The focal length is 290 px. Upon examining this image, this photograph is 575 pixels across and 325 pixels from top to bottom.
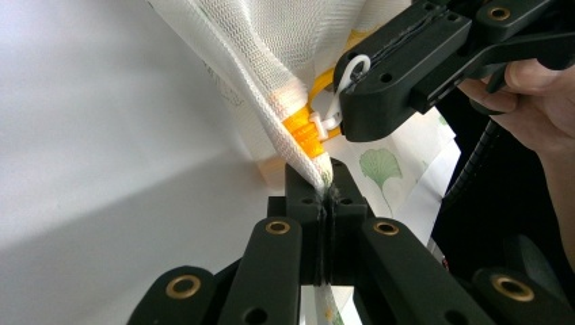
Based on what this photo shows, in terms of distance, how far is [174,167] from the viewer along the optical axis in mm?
121

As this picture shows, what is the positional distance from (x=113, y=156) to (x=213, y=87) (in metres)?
0.062

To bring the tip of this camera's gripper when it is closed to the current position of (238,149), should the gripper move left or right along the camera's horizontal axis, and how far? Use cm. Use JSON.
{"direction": "left", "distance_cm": 3.5}

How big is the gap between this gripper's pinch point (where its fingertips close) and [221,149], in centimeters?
5.1

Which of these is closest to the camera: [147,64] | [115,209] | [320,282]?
[320,282]

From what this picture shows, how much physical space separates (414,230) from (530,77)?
0.168m

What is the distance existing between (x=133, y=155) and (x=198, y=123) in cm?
3.4

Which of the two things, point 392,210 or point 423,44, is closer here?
point 423,44

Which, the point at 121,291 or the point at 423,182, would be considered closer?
the point at 121,291

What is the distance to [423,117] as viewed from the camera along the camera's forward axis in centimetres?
37.1

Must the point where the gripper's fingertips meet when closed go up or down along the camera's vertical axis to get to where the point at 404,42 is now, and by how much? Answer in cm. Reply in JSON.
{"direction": "up", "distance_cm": 5.0}

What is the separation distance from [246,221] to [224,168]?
2.7cm

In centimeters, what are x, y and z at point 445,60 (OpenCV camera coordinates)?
(5.9, -3.7, 10.7)

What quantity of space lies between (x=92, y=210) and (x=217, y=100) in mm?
76

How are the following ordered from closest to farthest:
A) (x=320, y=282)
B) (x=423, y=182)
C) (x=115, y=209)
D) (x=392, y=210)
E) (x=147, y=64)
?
(x=320, y=282), (x=115, y=209), (x=147, y=64), (x=392, y=210), (x=423, y=182)

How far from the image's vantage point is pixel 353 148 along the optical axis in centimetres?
22.2

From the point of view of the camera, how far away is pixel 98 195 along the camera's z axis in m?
0.099

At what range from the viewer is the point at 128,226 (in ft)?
0.334

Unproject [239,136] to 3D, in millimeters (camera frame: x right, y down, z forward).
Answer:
(-24, -13, 150)

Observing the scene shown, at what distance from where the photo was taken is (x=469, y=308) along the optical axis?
46 millimetres

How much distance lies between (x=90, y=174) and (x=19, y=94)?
3.3 centimetres

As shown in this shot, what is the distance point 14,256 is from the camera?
3.16 inches

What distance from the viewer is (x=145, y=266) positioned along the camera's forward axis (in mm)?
101

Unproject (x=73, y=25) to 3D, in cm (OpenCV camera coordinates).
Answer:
(-8.2, -5.3, 11.3)

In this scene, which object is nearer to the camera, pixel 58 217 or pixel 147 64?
pixel 58 217

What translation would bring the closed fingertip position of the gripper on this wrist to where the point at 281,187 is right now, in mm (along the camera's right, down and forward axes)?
(-13, 6, 39)

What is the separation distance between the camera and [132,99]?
118mm
